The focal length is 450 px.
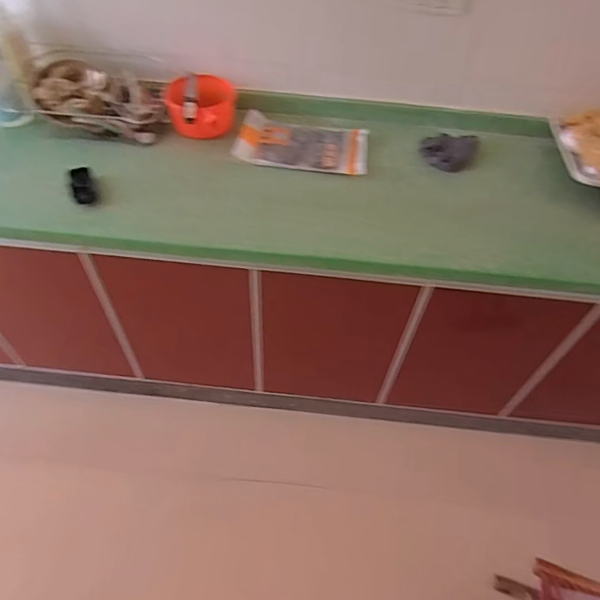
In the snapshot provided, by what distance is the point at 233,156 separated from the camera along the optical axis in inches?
41.89

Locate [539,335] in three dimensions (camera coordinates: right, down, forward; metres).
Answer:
(0.687, 0.103, 1.293)

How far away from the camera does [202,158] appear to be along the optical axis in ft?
3.459

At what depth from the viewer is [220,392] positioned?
1.447 m

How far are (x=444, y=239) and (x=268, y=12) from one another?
0.798 m

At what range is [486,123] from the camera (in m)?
1.218

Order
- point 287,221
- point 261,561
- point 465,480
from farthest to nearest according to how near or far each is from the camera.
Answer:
point 261,561 → point 465,480 → point 287,221

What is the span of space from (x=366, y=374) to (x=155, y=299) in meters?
0.690

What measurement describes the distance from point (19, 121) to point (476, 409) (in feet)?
4.971

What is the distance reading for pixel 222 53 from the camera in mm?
1220

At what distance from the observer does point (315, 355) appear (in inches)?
57.84

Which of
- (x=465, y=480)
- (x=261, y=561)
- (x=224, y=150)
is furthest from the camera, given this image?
(x=261, y=561)

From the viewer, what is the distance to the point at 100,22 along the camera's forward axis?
1054 millimetres

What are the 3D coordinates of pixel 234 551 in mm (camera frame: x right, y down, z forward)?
(-268, 1036, 1853)

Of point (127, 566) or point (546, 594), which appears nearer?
point (546, 594)

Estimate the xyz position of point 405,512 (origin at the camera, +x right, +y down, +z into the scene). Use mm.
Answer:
(320, 649, 1371)

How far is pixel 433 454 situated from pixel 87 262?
3.529 feet

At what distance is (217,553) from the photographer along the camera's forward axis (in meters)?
1.843

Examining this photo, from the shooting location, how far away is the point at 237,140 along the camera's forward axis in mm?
1091

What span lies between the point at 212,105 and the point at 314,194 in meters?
0.361

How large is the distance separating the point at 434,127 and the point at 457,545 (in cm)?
115.2

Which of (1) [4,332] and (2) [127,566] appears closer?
(1) [4,332]

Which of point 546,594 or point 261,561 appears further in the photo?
point 261,561
